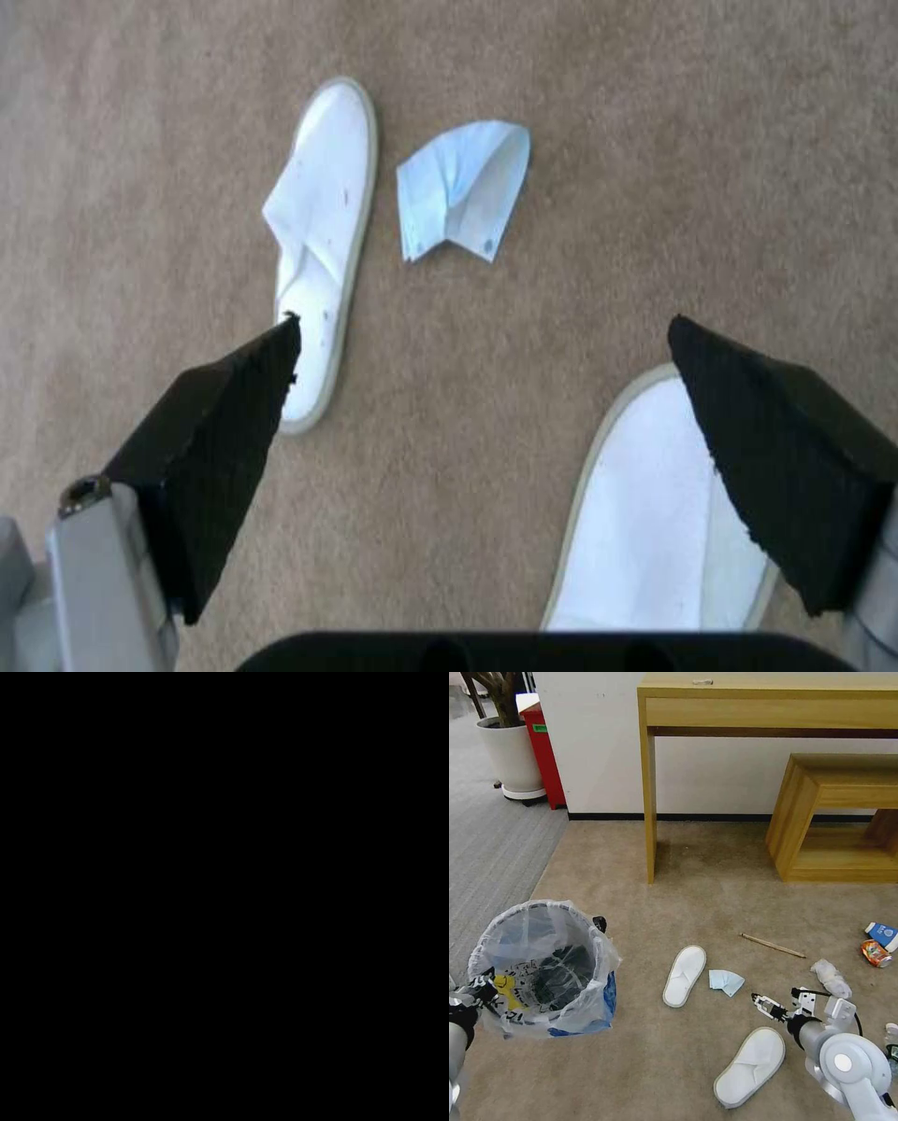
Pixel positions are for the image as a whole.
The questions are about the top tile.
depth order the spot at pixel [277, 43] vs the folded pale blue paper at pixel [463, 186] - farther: the spot at pixel [277, 43]
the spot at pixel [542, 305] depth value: 33.6 cm
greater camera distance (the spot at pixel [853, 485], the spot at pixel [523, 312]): the spot at pixel [523, 312]
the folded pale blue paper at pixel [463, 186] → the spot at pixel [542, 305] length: 9.9 cm
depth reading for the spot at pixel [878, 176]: 26.4 cm
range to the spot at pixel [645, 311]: 30.5 cm
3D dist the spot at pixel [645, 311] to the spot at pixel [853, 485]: 24.5 cm
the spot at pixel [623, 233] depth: 32.1 cm
